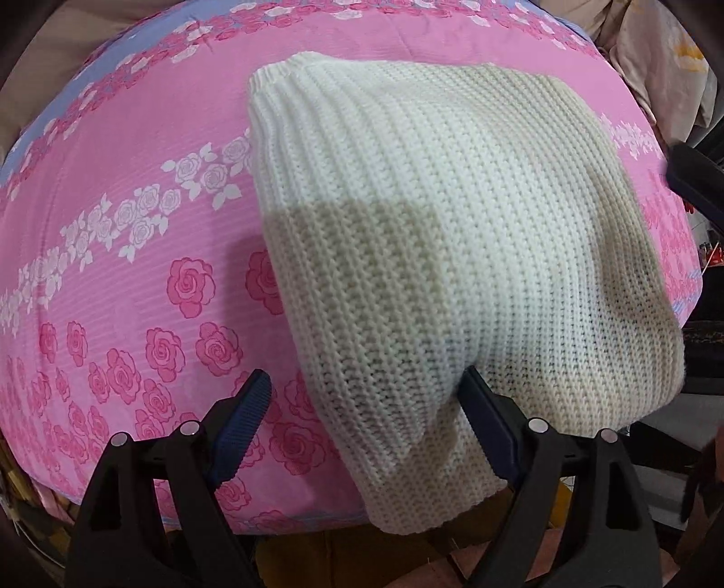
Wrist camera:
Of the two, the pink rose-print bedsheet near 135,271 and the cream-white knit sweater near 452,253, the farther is the pink rose-print bedsheet.
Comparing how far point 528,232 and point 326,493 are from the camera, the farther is point 326,493.
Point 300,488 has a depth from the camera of 15 centimetres.
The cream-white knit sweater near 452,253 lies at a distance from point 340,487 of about 16 centimetres.
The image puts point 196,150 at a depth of 17 centimetres.
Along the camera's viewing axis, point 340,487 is 15 centimetres out.
